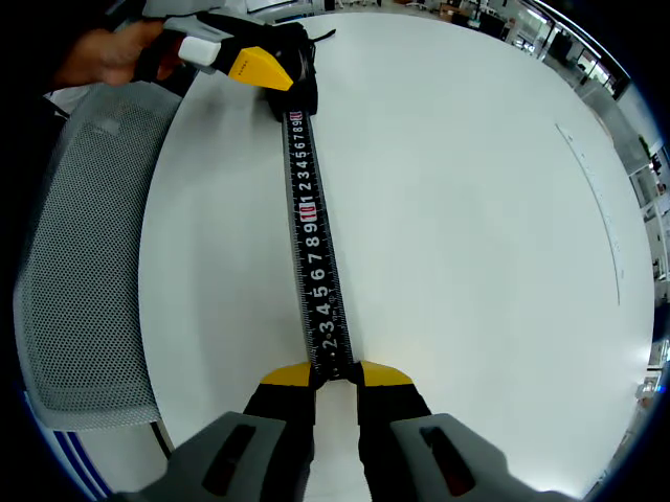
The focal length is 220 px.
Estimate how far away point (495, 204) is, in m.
0.146
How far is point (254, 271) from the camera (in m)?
0.144
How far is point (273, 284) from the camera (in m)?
0.142
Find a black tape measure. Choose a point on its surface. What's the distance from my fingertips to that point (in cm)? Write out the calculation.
Where the fingertips would meet: pixel (344, 359), depth: about 12.5 cm
Black tape measure: pixel (321, 307), depth: about 11.8 cm
Forward = object depth - fingertip depth = 11.8 - 12.5 = -0.7 cm
Right of the fingertips: about -1.3 cm
Down from the fingertips: about -3.5 cm
Distance = sqrt(forward^2 + right^2 + down^2) = sqrt((-0.7)^2 + (-1.3)^2 + (-3.5)^2) = 3.8 cm
